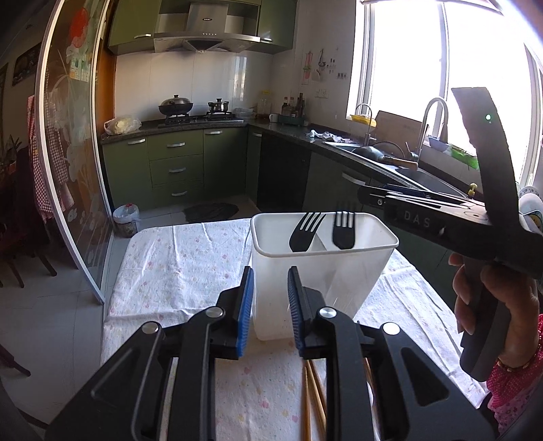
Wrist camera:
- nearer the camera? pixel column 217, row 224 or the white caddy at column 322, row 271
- The white caddy at column 322, row 271.
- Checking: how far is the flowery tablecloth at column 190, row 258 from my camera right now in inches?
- 14.2 inches.
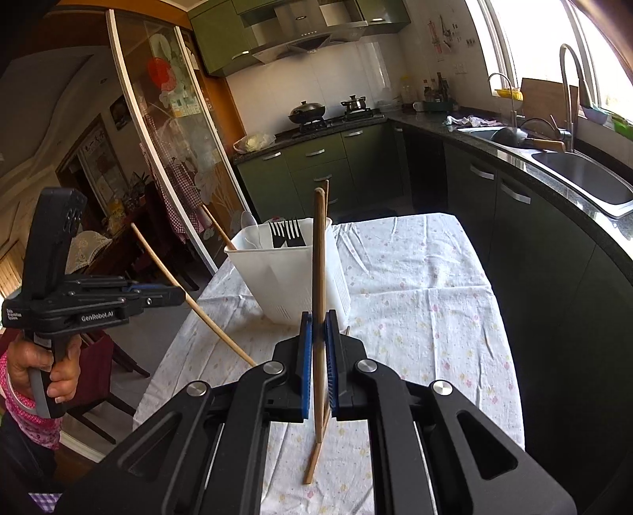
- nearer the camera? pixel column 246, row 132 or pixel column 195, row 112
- Pixel column 195, row 112.
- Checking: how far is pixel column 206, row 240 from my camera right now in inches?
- 52.0 inches.
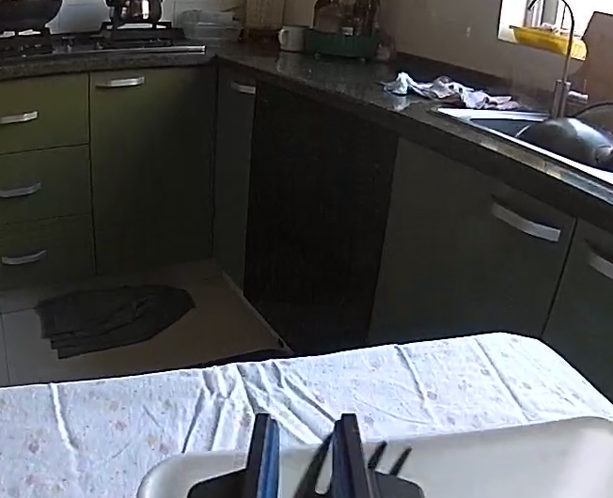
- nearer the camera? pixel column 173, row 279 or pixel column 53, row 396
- Pixel column 53, row 396.
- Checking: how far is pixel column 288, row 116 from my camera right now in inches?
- 53.7 inches.
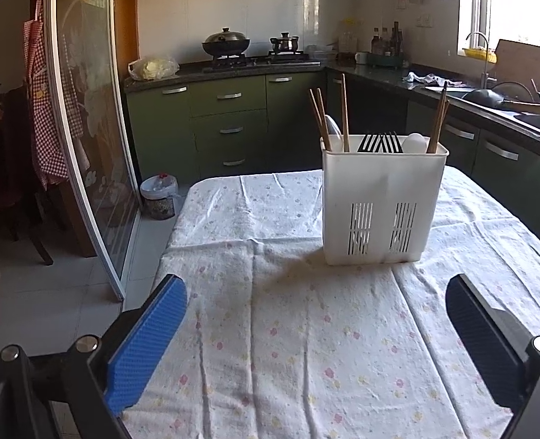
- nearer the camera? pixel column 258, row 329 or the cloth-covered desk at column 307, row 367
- The cloth-covered desk at column 307, row 367.
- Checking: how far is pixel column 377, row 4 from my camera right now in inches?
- 71.8 inches.
